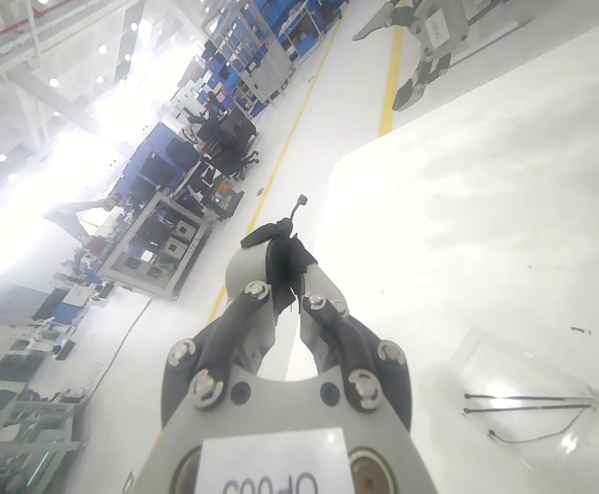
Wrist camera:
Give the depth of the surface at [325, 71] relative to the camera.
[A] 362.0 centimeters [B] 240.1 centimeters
[A] 362.0 centimeters
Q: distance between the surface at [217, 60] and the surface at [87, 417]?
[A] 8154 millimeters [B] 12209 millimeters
[A] 8154 millimeters
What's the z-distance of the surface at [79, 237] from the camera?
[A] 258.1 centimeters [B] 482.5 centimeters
[A] 258.1 centimeters
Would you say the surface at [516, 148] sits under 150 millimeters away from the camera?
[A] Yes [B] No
[B] No
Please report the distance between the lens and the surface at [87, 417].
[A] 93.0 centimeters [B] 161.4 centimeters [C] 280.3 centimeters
[C] 280.3 centimeters
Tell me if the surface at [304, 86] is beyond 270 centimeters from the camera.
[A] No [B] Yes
[B] Yes
